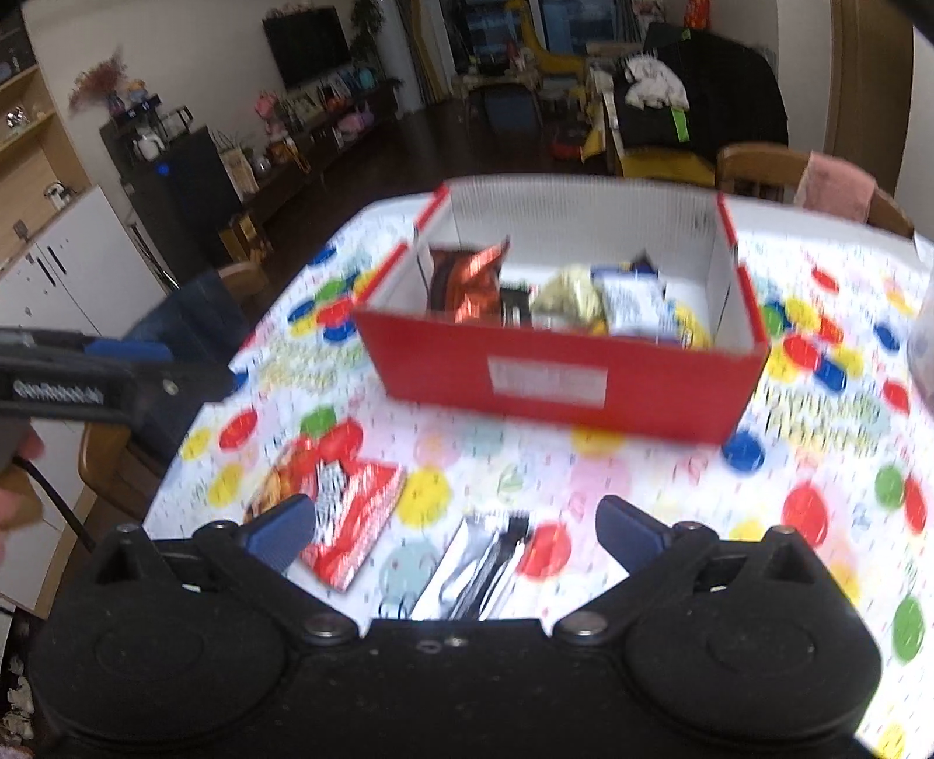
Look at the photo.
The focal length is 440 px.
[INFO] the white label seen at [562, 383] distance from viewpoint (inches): 11.2
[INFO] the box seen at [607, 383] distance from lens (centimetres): 26.9
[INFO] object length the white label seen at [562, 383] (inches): 3.2
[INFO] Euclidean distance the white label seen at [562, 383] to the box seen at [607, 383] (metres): 0.032
